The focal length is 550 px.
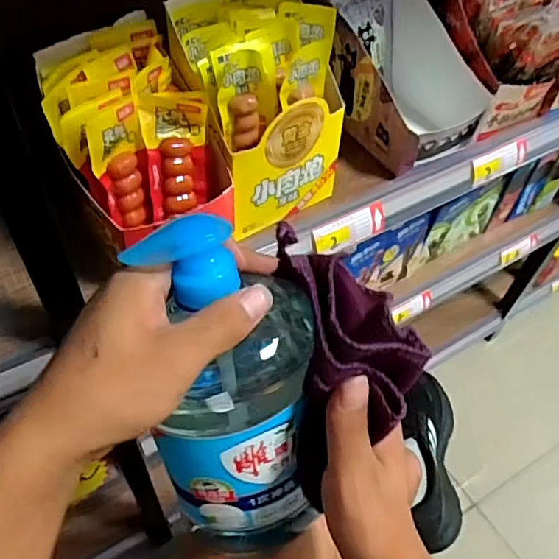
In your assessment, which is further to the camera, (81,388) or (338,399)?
(338,399)

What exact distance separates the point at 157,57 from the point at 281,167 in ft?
0.470

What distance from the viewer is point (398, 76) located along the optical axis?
745 millimetres

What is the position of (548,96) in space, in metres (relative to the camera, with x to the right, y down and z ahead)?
(0.341, -0.232, 0.725)

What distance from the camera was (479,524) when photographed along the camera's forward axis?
110.5 centimetres

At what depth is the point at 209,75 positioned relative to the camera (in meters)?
0.469

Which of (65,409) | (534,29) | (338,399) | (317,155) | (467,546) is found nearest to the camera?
(65,409)

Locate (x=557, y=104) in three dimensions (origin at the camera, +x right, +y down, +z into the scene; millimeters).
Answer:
(357, -224, 736)

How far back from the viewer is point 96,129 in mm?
419

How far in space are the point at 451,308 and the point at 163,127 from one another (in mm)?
1003

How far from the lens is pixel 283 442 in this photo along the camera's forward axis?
32.6 centimetres

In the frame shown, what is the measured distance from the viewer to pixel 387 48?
0.739 metres

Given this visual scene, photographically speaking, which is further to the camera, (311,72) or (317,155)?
(317,155)

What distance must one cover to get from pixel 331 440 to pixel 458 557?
98.7 cm

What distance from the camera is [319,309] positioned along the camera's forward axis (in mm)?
296

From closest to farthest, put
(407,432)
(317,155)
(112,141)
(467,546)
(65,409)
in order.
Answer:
(65,409)
(112,141)
(317,155)
(407,432)
(467,546)

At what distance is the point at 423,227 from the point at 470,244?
187 mm

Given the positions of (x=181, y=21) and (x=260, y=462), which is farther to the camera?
(x=181, y=21)

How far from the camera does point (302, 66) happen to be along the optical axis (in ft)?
1.545

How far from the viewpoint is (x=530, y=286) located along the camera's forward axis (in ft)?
4.267

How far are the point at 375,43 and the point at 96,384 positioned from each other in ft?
2.037

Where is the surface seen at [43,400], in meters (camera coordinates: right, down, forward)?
(-0.106, 0.054, 0.241)

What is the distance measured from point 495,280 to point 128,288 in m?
1.235
